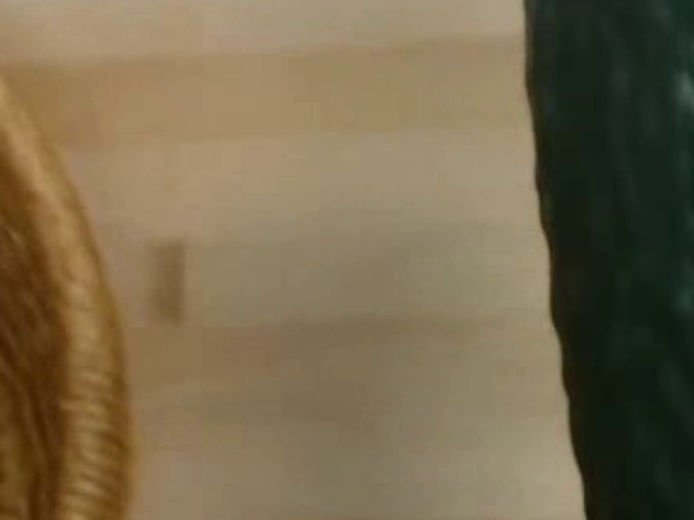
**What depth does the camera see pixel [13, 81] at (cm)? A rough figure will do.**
around 38 centimeters

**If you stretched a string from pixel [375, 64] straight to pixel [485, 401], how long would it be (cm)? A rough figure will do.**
around 9 centimeters

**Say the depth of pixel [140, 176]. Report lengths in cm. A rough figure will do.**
around 36 centimeters

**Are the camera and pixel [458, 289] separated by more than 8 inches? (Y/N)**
Y

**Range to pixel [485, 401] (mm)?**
around 326 millimeters

